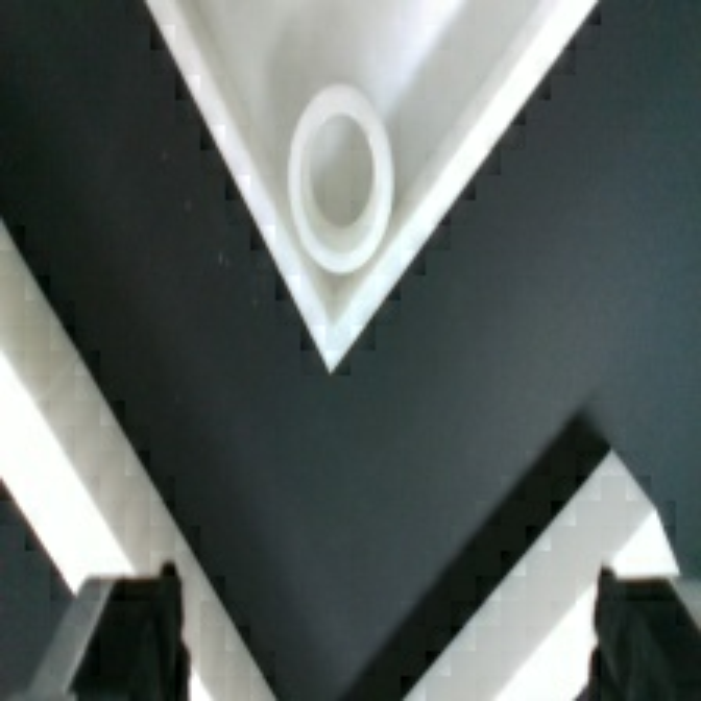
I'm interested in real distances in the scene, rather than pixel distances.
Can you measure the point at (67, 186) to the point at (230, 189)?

5.7 cm

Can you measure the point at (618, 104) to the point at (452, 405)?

8.6 cm

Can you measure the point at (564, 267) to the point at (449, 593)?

8.8 cm

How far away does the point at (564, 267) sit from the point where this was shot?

18.8 cm

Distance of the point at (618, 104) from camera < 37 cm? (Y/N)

Y

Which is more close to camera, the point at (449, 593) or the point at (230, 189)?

The point at (230, 189)

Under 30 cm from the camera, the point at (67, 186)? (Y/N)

Y

